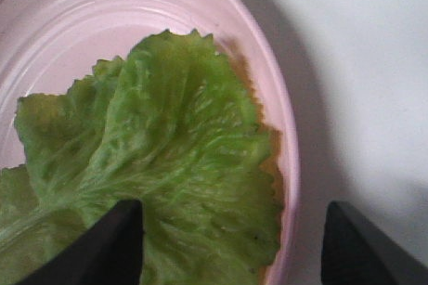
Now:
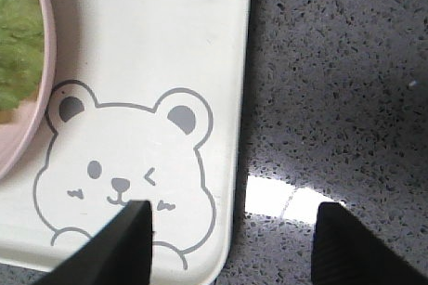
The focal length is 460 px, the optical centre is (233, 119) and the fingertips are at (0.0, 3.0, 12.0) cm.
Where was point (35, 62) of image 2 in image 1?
[233, 276]
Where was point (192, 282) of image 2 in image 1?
out of view
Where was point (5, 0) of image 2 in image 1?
[224, 174]
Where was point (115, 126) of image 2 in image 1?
out of view
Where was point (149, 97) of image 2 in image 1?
out of view
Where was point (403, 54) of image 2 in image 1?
out of view
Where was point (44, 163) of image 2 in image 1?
out of view
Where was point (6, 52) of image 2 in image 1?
[198, 244]
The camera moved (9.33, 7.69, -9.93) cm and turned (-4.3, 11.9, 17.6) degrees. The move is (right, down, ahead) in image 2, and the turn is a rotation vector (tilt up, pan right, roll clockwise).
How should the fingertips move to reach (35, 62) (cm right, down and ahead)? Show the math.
Same point in image 1: (233, 276)
Lens distortion: small
Corrected for the turn = (233, 276) rotated by (4.3, -11.9, -17.6) degrees = (181, 248)
Parallax in y = 248 - 62 = 186 px
Pixels from centre = 248 - 119 = 129 px
Depth = (focal length * move down - pixels from centre * move ahead) / parallax = (460 * 7.69 - 129 * (-9.93)) / 186 = (3537.4 - (-1280.97)) / 186 = 4818.37 / 186 = 25.9 cm
Right of the camera = (x - centre x) * depth / focal length = (35 - 233) * 25.9 / 460 = -11.1 cm
Down from the camera = (y - centre y) * depth / focal length = (62 - 119) * 25.9 / 460 = -3.2 cm
Offset = (right, down, depth) - fingertips = (-11.1, -3.2, 25.9) - (0.0, 3.0, 12.0) = (-11.1, -6.2, 13.9) cm
If I closed now, would that point be between the fingertips? no
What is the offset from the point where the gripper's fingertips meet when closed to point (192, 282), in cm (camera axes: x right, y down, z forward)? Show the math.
Same point in image 1: out of view, so can't triangulate
Estimated depth: about 24.6 cm
Right of the camera = (x - centre x) * depth / focal length = (192 - 233) * 24.6 / 460 = -2.2 cm
Down from the camera = (y - centre y) * depth / focal length = (282 - 119) * 24.6 / 460 = 8.7 cm
Offset = (right, down, depth) - fingertips = (-2.2, 8.7, 24.6) - (0.0, 3.0, 12.0) = (-2.2, 5.7, 12.6) cm
If I closed now, would that point be between the fingertips? no
